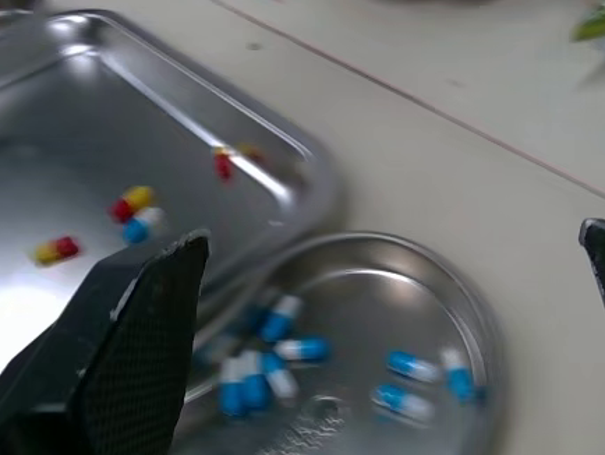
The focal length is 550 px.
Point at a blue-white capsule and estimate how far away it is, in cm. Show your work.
Pixel: (312, 349)
Opposite edges: (275, 349), (329, 349)
Apparent span = 329 - 275 = 54 px
True span ≈ 2.2 cm
Distance = focal length · true span / apparent span = 550 · 2.2 / 54 = 22.4 cm
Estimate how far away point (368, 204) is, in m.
0.271
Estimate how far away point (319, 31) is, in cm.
39.9
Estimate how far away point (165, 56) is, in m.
0.350
